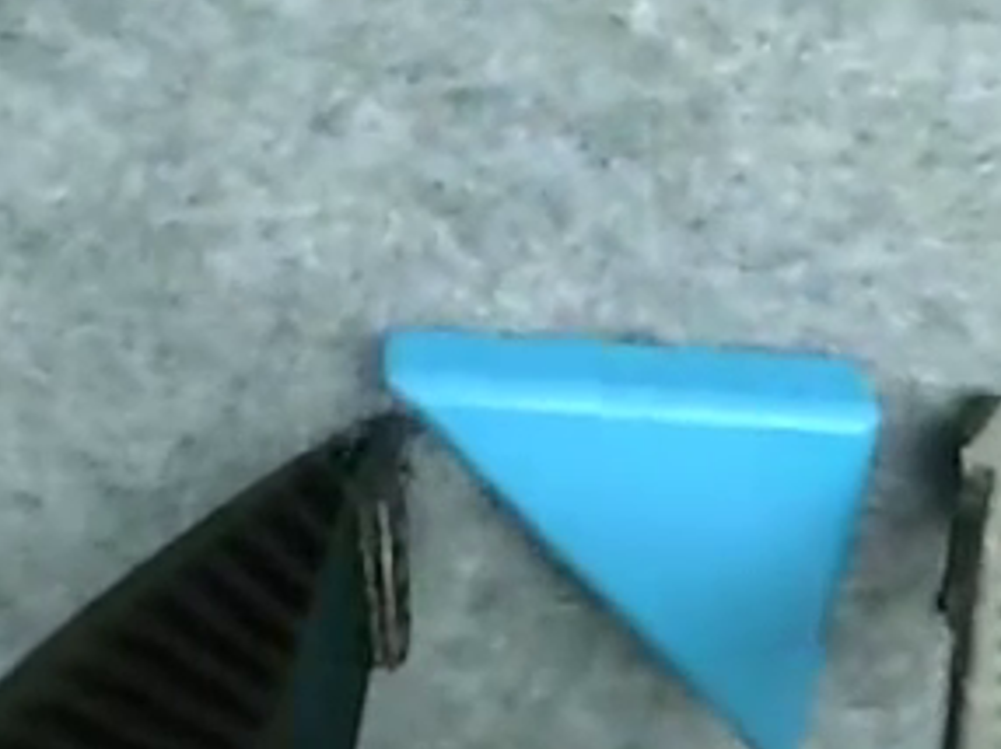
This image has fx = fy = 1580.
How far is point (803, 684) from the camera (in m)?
0.121
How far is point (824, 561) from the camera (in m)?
0.115
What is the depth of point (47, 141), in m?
0.109
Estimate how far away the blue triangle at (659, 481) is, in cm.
11.5
